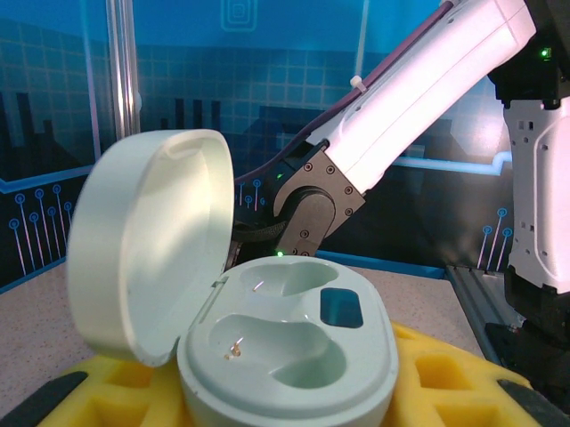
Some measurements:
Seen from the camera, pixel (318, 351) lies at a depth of 71 millimeters.
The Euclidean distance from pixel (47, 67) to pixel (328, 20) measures 511 millimeters.
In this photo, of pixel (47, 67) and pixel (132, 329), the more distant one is pixel (47, 67).
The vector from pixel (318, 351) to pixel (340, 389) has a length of 12 millimeters.
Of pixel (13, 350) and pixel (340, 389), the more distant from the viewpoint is pixel (13, 350).
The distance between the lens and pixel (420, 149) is 670 millimeters.
